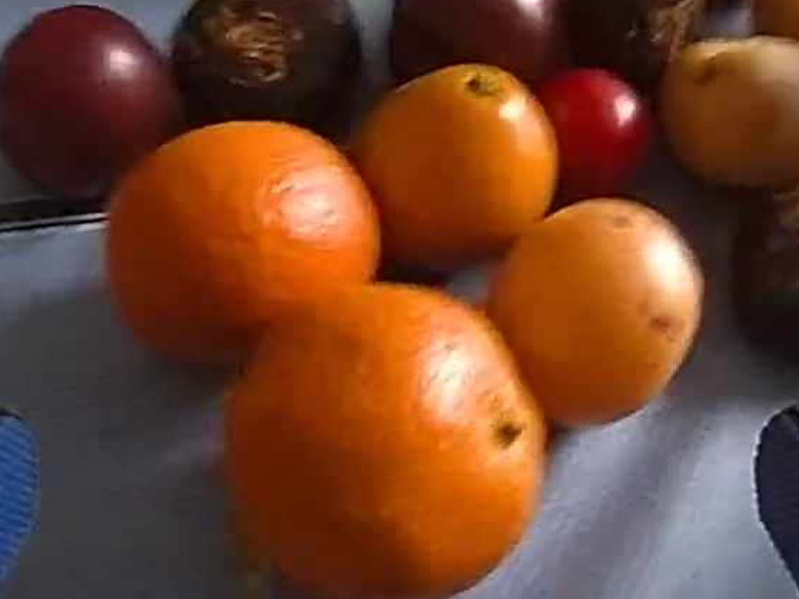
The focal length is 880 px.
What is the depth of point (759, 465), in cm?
10.6
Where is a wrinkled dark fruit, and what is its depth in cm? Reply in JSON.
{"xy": [268, 46], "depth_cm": 18.2}
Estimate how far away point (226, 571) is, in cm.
12.8
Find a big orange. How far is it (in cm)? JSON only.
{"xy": [379, 419], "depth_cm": 10.5}
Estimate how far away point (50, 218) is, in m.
0.175
